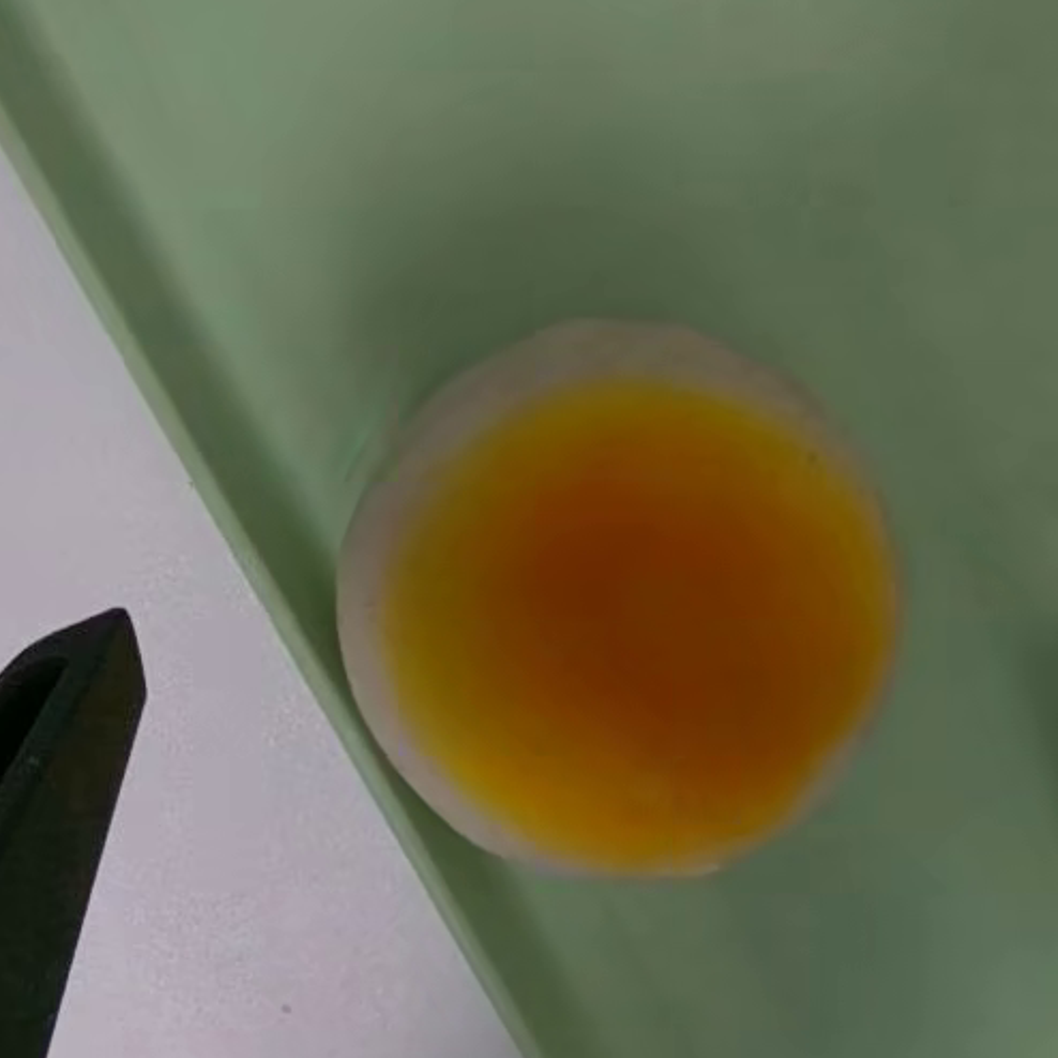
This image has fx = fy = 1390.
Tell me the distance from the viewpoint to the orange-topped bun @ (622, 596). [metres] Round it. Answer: Approximately 0.15 metres
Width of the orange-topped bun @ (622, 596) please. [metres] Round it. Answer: Approximately 0.06 metres
